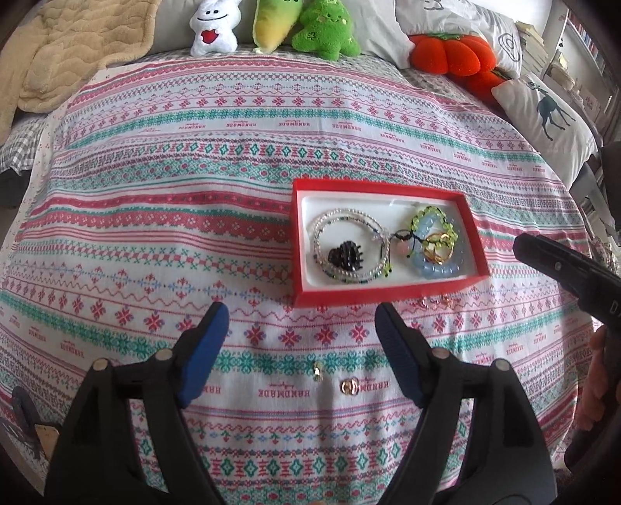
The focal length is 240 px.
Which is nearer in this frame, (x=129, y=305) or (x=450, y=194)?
(x=129, y=305)

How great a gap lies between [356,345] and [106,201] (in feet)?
1.01

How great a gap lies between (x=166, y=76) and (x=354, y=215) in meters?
0.39

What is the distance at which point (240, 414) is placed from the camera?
0.487ft

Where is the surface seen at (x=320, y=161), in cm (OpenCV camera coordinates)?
(2.1, -9.3, 25.4)

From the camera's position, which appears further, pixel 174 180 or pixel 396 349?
pixel 174 180

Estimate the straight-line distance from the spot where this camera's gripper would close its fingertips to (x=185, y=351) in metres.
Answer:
0.07

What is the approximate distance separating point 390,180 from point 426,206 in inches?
2.43

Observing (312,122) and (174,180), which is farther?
(312,122)

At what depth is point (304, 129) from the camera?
288mm

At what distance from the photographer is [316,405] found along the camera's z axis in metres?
0.16

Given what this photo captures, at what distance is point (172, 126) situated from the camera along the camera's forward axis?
0.28 meters

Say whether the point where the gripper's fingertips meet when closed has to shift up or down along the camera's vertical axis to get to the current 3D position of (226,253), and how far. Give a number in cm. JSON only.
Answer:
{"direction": "up", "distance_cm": 2.8}

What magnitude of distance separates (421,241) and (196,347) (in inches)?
6.96

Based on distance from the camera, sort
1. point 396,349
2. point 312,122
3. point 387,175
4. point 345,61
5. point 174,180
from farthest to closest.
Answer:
point 345,61
point 312,122
point 387,175
point 174,180
point 396,349

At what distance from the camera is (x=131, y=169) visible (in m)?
0.23

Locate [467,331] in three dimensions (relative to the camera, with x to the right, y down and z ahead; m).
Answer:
(0.177, 0.091, 0.196)

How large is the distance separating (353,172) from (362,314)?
0.15 meters

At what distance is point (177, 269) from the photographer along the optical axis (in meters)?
0.18

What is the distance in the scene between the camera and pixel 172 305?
0.566ft

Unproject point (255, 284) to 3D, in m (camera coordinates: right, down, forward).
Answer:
(-0.038, 0.033, 0.198)

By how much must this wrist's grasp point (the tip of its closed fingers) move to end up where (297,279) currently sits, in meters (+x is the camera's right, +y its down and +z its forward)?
(-0.002, -0.011, 0.036)

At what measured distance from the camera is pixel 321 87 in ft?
1.02

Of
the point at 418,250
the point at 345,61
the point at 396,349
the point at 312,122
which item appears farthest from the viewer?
the point at 345,61

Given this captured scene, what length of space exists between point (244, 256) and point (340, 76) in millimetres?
331

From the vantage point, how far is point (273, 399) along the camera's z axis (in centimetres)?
16.0

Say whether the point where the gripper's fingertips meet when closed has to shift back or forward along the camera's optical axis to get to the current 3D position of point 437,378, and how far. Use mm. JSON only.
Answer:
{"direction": "back", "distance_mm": 72}
